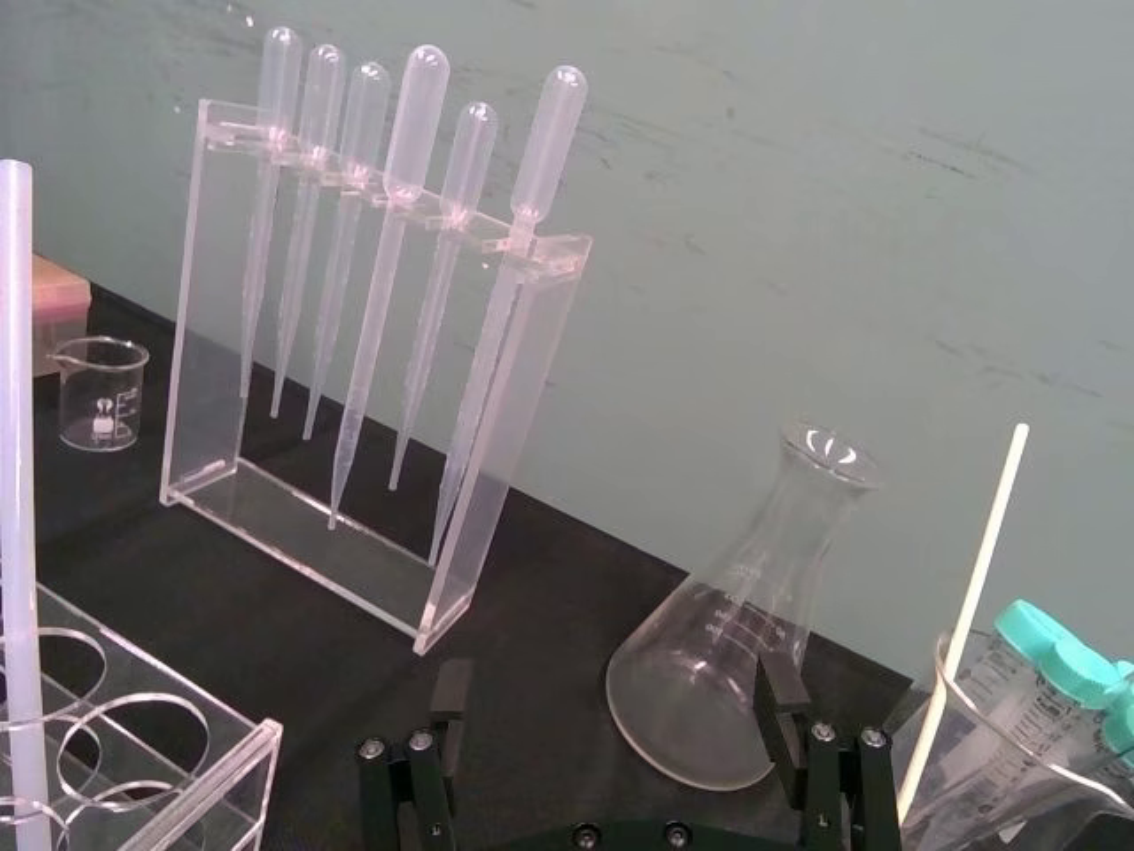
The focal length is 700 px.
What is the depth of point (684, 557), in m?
0.714
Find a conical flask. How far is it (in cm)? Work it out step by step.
Position in the image: (683, 674)
Endpoints: (667, 774), (799, 424)
Apparent span = sqrt((799 - 667)**2 + (774 - 424)**2) = 374 px
True span ~ 15.5 cm
Depth = focal length * true span / apparent span = 700 * 15.5 / 374 = 29.0 cm
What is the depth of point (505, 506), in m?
0.435
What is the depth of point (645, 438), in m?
0.691
